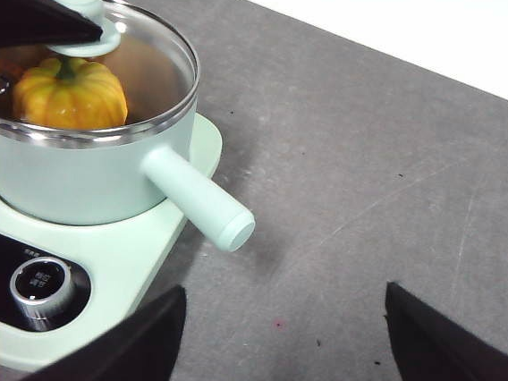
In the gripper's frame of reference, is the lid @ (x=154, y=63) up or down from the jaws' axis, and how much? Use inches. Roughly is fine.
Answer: It's 2 inches up.
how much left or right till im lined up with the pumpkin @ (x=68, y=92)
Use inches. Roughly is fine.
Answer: 6 inches to the left, more or less.
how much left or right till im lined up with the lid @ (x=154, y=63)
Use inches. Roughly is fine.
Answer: 4 inches to the left, more or less.
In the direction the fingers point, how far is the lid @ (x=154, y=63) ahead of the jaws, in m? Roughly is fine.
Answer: Approximately 0.24 metres.
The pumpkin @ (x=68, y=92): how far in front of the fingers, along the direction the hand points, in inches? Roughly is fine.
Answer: Roughly 8 inches ahead of the tips.
